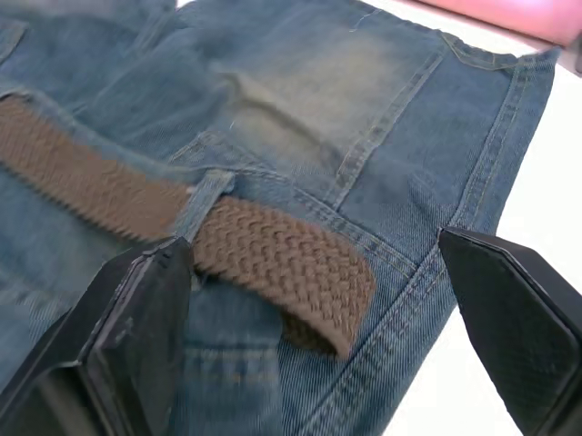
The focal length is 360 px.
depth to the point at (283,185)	189 mm
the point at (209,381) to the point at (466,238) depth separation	26 mm
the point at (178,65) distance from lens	234 mm
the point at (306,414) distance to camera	120 mm
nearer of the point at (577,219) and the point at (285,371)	the point at (285,371)
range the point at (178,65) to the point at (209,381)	198 mm
